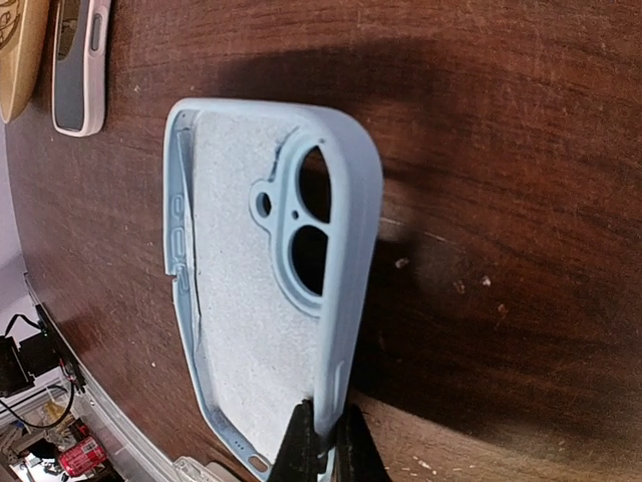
> I want to know how far pixel x=482, y=134 is from pixel x=214, y=195.
1) 2.8 in
2) 5.4 in
1
> What's the z-distance of pixel x=241, y=261 from the camera?
1) 3.7 in
2) 7.5 in
3) 5.2 in
1
> From the camera's point of view, is pixel x=308, y=139 more than 1 in away?
1) No
2) Yes
2
> Let me know the depth of pixel x=206, y=216.
1) 3.8 in
2) 8.1 in
1
> Depth estimate for pixel x=215, y=400, please.
1) 3.5 in
2) 5.5 in
2
> If I drew a straight line from pixel x=241, y=261 to pixel x=308, y=139, how long would it be?
1) 0.9 in
2) 1.6 in
3) 3.2 in
4) 6.0 in
2
> Q: distance between pixel x=206, y=216 and pixel x=215, y=400?
1) 2.5 in
2) 5.5 in
3) 3.7 in
4) 8.1 in
3
> camera to pixel x=409, y=209 distance pls
1) 3.1 in
2) 1.6 in
1
